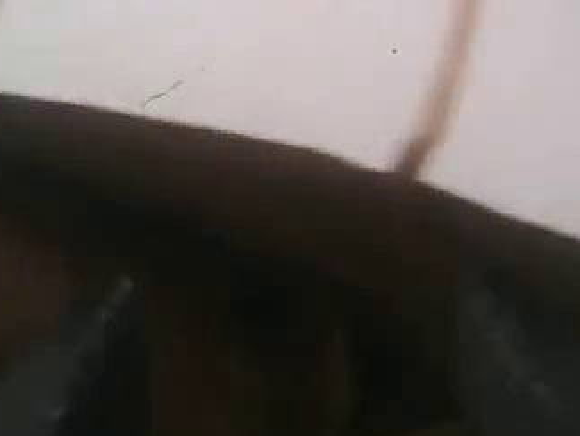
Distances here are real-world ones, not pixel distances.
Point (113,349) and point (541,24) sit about 0.437 m from each other.
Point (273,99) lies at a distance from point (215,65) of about 0.038 m.
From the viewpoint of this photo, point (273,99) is 0.461 m away.
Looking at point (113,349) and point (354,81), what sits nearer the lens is point (113,349).
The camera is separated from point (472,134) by 0.457 m.
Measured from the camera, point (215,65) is 0.469 m away.
